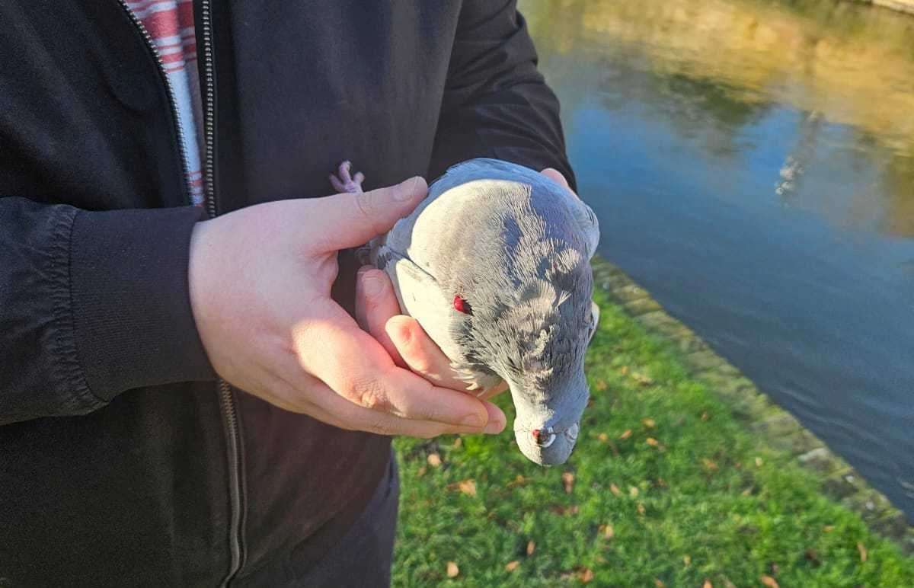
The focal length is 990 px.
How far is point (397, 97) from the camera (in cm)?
69.8
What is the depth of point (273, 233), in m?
0.59
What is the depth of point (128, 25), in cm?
58.4
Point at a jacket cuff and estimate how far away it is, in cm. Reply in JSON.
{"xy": [135, 298], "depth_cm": 56.5}
